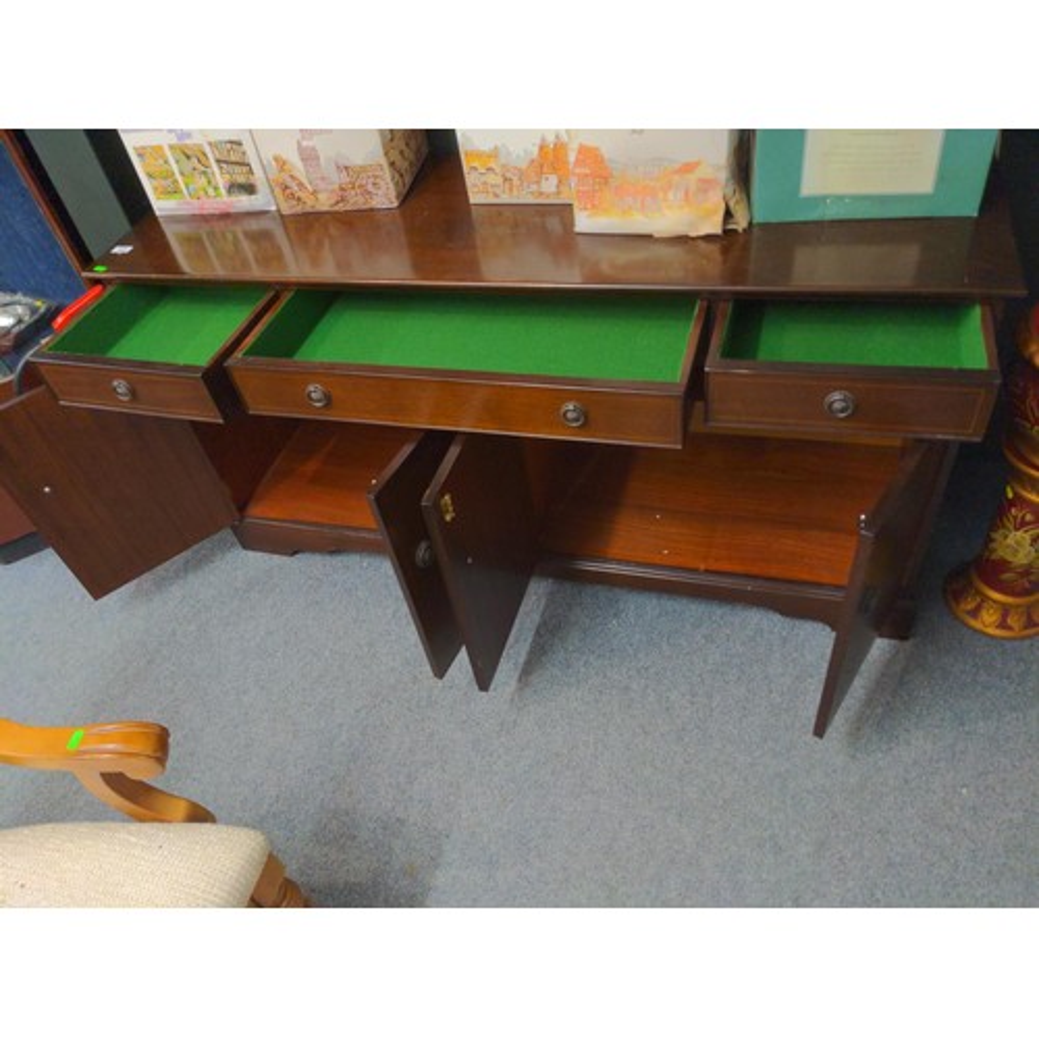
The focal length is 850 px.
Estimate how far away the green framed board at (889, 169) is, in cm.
99.4
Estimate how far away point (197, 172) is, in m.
1.258
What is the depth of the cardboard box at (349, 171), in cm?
122.0
